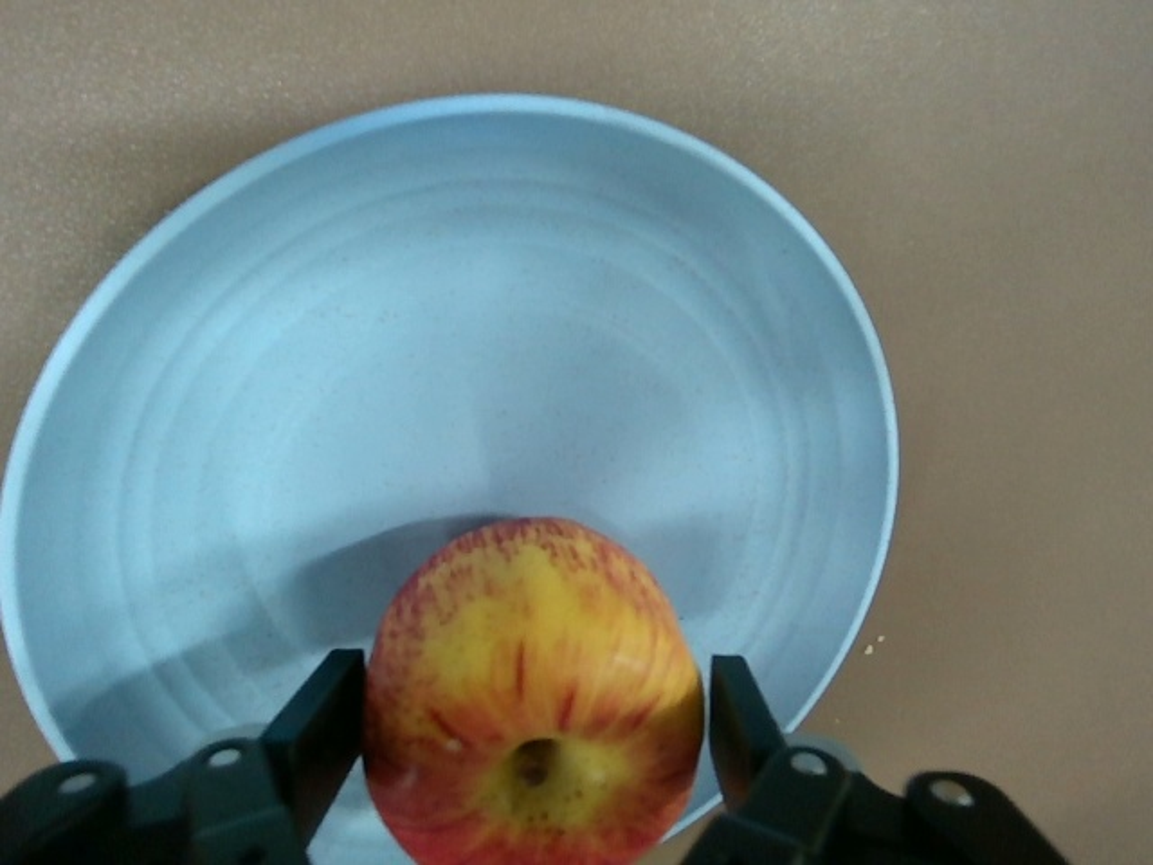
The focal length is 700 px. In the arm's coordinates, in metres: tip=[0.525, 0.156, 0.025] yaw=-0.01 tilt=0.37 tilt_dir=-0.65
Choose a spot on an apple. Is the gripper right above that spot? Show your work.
Apple: pixel (534, 694)
Going straight down, the gripper lands at: (538, 704)
Offset right in the picture ≈ -0.007 m
Offset up in the picture ≈ 0.028 m
Picture right, in the arm's axes = (cos(yaw), sin(yaw)) = (cos(-0.01), sin(-0.01)) = (1.000, -0.010)
Picture up, in the arm's axes = (-sin(yaw), cos(yaw)) = (0.010, 1.000)
Move = offset right × picture right + offset up × picture up = -0.007 × (1.000, -0.010) + 0.028 × (0.010, 1.000) = (-0.007, 0.028) m
Target = tip + move = (0.525, 0.156) + (-0.007, 0.028) = (0.518, 0.184) m
Distance to move = √((-0.007)² + 0.028²) = 0.029 m
Lined up (within 0.02 m)? 0.029 ≥ 0.02, so no
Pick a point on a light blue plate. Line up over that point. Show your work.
Light blue plate: pixel (442, 316)
Going straight down, the gripper lands at: (538, 704)
Offset right in the picture ≈ -0.012 m
Offset up in the picture ≈ 0.088 m
Picture right, in the arm's axes = (cos(yaw), sin(yaw)) = (cos(-0.01), sin(-0.01)) = (1.000, -0.010)
Picture up, in the arm's axes = (-sin(yaw), cos(yaw)) = (0.010, 1.000)
Move = offset right × picture right + offset up × picture up = -0.012 × (1.000, -0.010) + 0.088 × (0.010, 1.000) = (-0.011, 0.088) m
Target = tip + move = (0.525, 0.156) + (-0.011, 0.088) = (0.514, 0.244) m
Distance to move = √((-0.011)² + 0.088²) = 0.089 m
Lined up before moving (within 0.02 m)? 0.089 ≥ 0.02, so no
